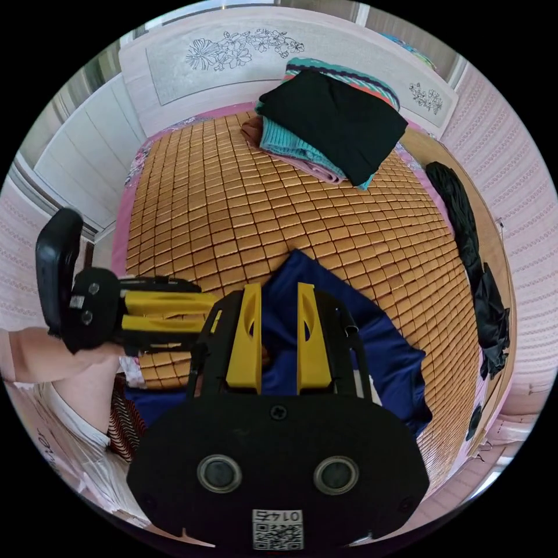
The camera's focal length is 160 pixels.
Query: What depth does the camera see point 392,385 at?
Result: Approx. 0.21 m.
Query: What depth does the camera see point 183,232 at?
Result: Approx. 0.25 m.
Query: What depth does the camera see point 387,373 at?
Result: Approx. 0.21 m.
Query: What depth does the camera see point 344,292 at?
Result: Approx. 0.23 m.
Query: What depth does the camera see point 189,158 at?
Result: Approx. 0.29 m.
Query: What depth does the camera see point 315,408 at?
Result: Approx. 0.04 m.
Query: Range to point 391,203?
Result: Approx. 0.29 m.
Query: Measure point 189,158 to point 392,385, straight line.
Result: Approx. 0.63 m.
